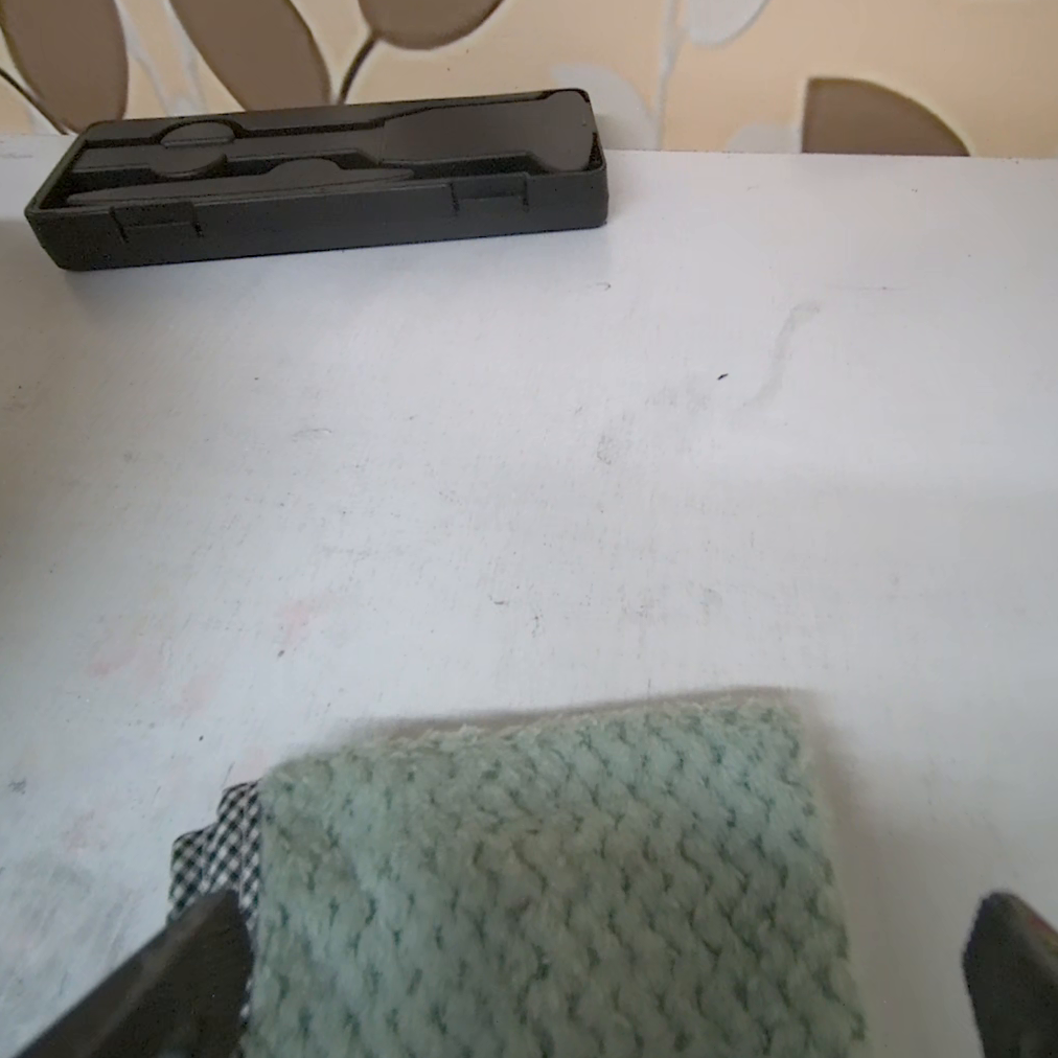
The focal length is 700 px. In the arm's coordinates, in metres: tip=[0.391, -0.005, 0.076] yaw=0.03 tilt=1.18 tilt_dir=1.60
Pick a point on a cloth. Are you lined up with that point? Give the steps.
Cloth: pixel (542, 881)
Where the gripper would land, going straight down: (600, 1017)
Offset right in the image ≈ -0.012 m
Offset up in the image ≈ 0.022 m
Image right, in the arm's axes = (cos(yaw), sin(yaw)) = (cos(0.03), sin(0.03)) = (1.000, 0.030)
Image up, in the arm's axes = (-sin(yaw), cos(yaw)) = (-0.030, 1.000)
Move = offset right × image right + offset up × image up = -0.012 × (1.000, 0.030) + 0.022 × (-0.030, 1.000) = (-0.013, 0.022) m
Target = tip + move = (0.391, -0.005) + (-0.013, 0.022) = (0.378, 0.017) m
Distance to move = √((-0.013)² + 0.022²) = 0.026 m
Lined up (within 0.02 m)? 0.026 ≥ 0.02, so no
